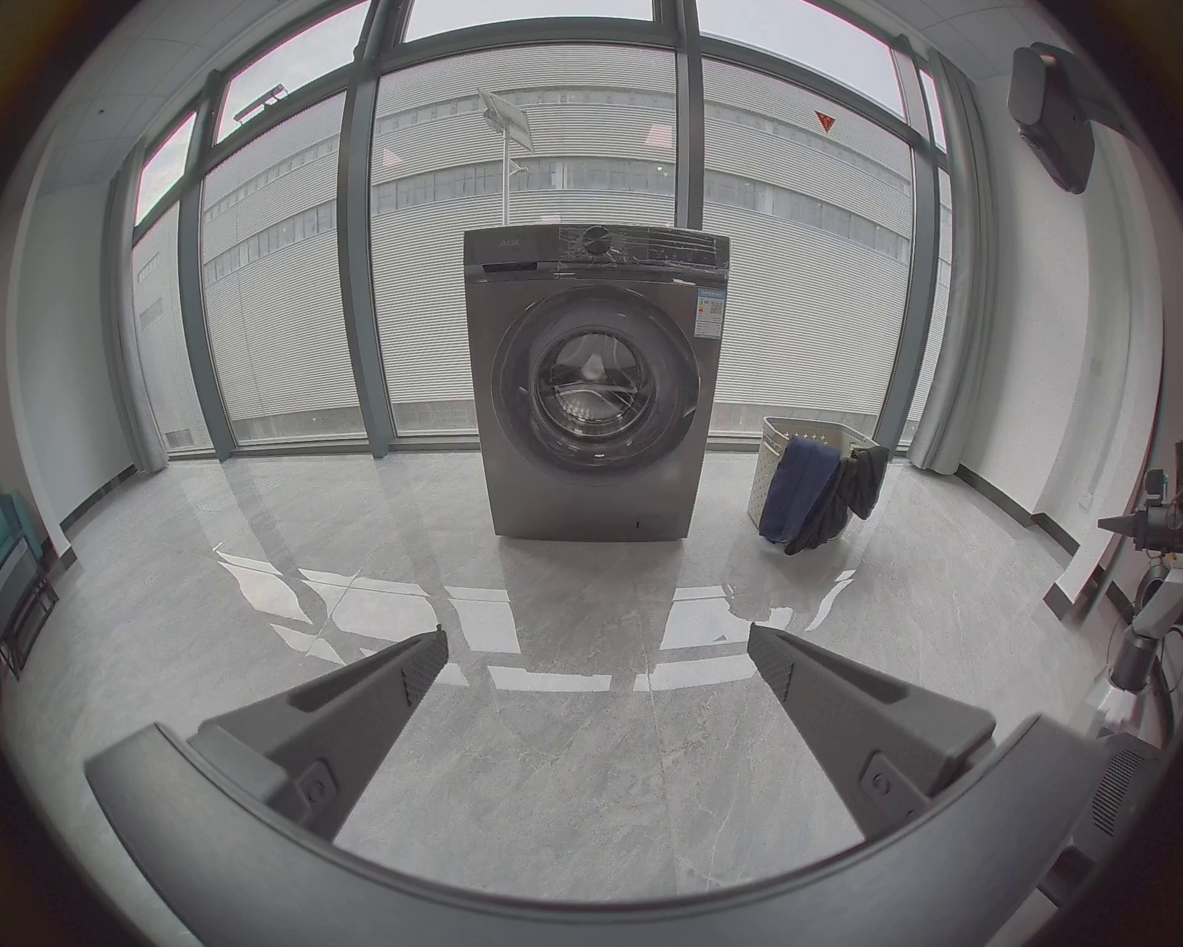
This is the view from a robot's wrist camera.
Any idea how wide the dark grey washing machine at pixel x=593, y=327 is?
Approx. 0.582 meters.

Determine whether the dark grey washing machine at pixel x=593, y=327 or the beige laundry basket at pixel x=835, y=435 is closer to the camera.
The dark grey washing machine.

